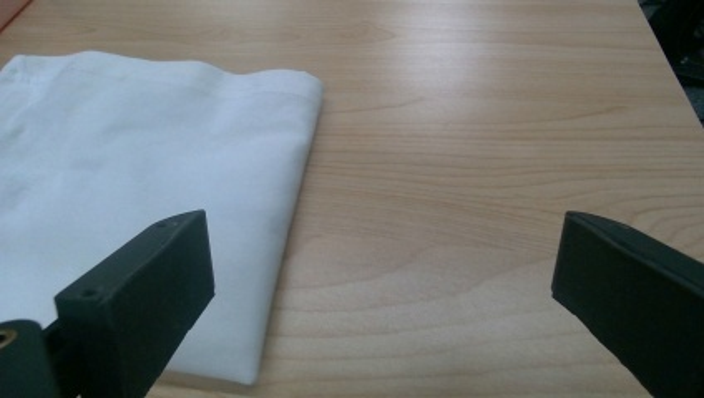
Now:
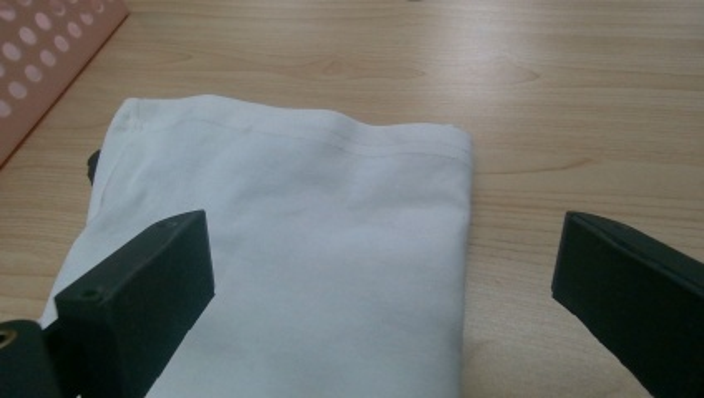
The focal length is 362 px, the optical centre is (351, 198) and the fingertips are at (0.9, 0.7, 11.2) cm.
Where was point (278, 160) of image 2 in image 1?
[147, 101]
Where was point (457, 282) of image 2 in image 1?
[287, 188]
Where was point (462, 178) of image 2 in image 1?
[304, 110]
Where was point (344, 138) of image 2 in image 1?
[209, 84]
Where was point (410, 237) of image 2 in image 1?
[254, 156]
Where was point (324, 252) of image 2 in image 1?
[179, 171]
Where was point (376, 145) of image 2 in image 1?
[238, 89]
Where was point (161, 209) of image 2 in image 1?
[37, 141]
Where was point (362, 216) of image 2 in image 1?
[218, 143]
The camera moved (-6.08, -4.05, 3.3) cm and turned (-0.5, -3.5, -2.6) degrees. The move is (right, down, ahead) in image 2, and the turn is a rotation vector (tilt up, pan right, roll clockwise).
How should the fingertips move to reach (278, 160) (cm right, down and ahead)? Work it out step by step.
In image 1: (147, 101)
Lens distortion: small
Corrected for the turn = (147, 101) rotated by (0.5, 3.5, 2.6) degrees = (179, 92)
Disparity in x = 179 − 278 = -99 px
Pixels from centre = 179 − 351 = -172 px
Depth = (focal length × move right − pixels from centre × move ahead) / disparity = (362 × (-6.08) − (-172) × 3.3) / (-99) = (-2200.96 − (-567.6)) / (-99) = -1633.36 / (-99) = 16.5 cm
Right of the camera = (x − centre x) × depth / focal length = (278 − 351) × 16.5 / 362 = -3.3 cm
Down from the camera = (y − centre y) × depth / focal length = (160 − 198) × 16.5 / 362 = -1.7 cm
From the fingertips = (right, down, depth) − fingertips = (-3.3, -1.7, 16.5) − (0.9, 0.7, 11.2) = (-4.2, -2.4, 5.3) cm
Between the fingers? no
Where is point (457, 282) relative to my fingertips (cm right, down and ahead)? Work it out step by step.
In image 1: (287, 188)
Lens distortion: small
Corrected for the turn = (287, 188) rotated by (0.5, 3.5, 2.6) degrees = (310, 183)
Disparity in x = 310 − 457 = -147 px
Pixels from centre = 310 − 351 = -41 px
Depth = (focal length × move right − pixels from centre × move ahead) / disparity = (362 × (-6.08) − (-41) × 3.3) / (-147) = (-2200.96 − (-135.3)) / (-147) = -2065.66 / (-147) = 14.1 cm
Right of the camera = (x − centre x) × depth / focal length = (457 − 351) × 14.1 / 362 = 4.1 cm
Down from the camera = (y − centre y) × depth / focal length = (282 − 198) × 14.1 / 362 = 3.3 cm
From the fingertips = (right, down, depth) − fingertips = (4.1, 3.3, 14.1) − (0.9, 0.7, 11.2) = (3.2, 2.6, 2.9) cm
Between the fingers? no
